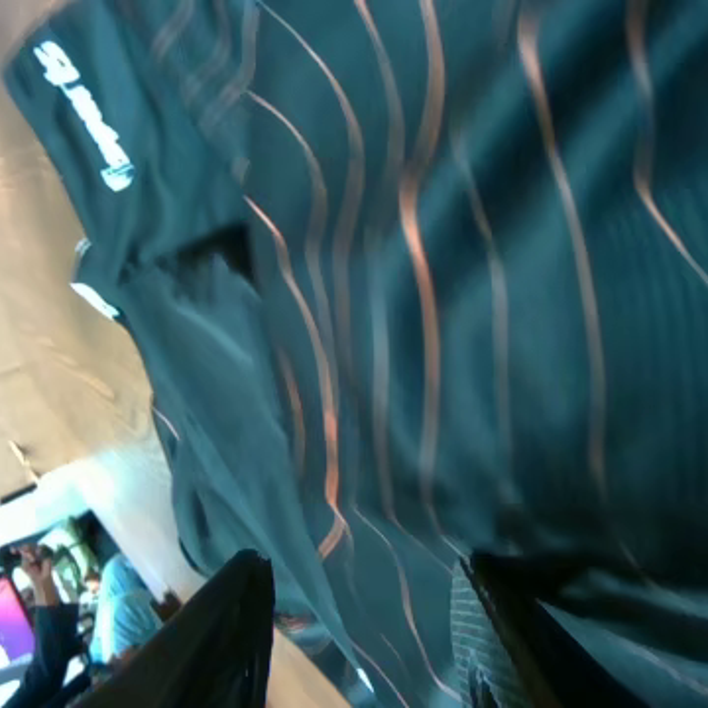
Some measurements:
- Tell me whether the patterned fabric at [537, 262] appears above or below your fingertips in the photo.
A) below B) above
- B
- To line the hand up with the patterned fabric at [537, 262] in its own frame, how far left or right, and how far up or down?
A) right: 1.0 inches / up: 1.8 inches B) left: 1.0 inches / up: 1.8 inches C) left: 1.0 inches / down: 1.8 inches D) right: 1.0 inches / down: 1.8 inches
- A
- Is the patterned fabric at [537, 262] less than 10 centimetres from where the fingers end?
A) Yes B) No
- A
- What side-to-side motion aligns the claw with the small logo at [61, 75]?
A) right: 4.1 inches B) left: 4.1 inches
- B
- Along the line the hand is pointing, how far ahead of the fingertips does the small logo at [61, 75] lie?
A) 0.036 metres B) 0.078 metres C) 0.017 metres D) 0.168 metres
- D
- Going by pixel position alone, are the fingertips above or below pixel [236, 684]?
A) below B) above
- B
